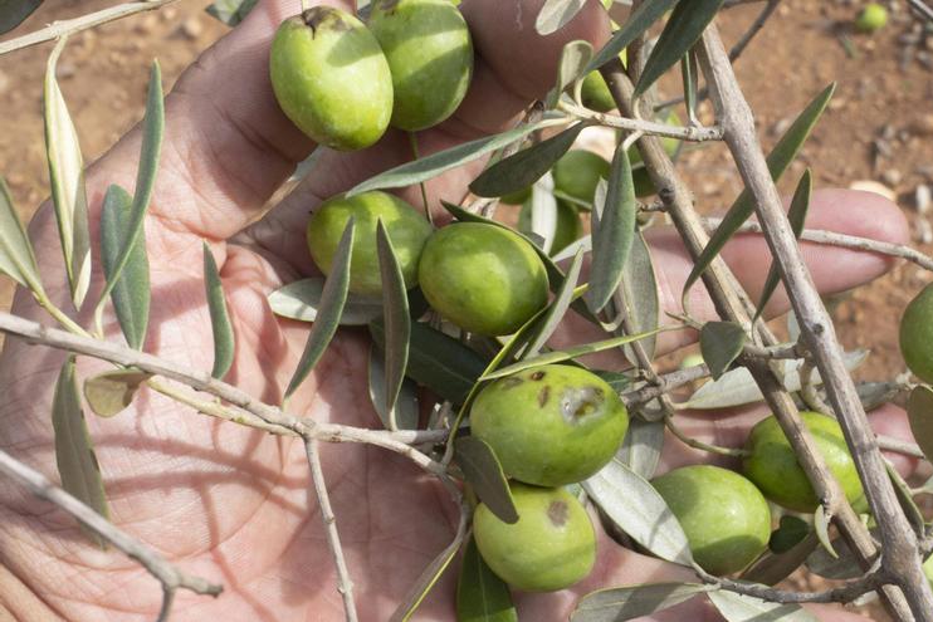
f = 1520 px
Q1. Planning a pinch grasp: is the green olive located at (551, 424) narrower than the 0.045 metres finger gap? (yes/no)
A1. Yes.

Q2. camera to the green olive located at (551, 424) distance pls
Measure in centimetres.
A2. It's 22.5 centimetres away.

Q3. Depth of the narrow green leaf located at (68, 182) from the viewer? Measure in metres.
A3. I'd estimate 0.225 metres.

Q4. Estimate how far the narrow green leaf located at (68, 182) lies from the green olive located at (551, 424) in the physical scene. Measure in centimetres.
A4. Estimated: 8.0 centimetres.

